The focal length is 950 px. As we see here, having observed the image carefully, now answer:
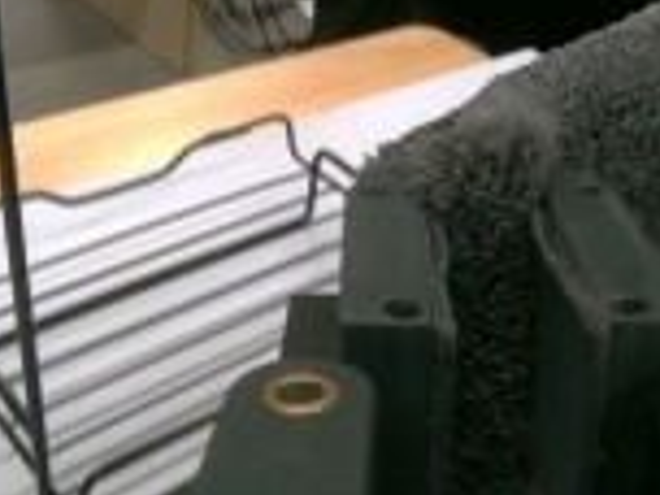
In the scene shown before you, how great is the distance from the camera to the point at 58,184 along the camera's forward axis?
1.722 ft

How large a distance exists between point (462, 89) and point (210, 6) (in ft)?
4.339

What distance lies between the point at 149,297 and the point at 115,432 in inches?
3.12

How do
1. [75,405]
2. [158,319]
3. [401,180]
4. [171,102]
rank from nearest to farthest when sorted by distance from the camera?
[401,180]
[75,405]
[158,319]
[171,102]

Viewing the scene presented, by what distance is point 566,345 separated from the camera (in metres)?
0.084

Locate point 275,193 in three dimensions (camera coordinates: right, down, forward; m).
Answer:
(-0.029, -0.030, 0.510)

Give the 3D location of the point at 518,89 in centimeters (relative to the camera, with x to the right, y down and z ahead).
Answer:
(2.4, -2.0, 11.9)

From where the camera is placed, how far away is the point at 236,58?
1.949m

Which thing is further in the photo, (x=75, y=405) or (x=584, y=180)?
(x=75, y=405)

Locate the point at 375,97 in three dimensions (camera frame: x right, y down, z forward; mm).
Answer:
(30, -99, 615)

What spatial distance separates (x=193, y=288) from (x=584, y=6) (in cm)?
122.7

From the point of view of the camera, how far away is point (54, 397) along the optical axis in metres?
0.379

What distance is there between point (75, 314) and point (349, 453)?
37.1 cm

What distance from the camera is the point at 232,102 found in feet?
2.048

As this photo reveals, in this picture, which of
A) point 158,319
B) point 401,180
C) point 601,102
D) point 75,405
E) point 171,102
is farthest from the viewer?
point 171,102

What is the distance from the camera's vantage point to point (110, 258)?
45.0cm

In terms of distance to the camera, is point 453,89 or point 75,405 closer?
point 75,405

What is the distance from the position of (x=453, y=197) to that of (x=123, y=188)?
410mm

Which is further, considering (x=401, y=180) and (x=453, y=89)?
(x=453, y=89)

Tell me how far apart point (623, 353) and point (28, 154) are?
512mm

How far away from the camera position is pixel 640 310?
0.255ft

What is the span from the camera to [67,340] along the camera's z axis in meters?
0.404

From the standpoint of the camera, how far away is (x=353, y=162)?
547 millimetres
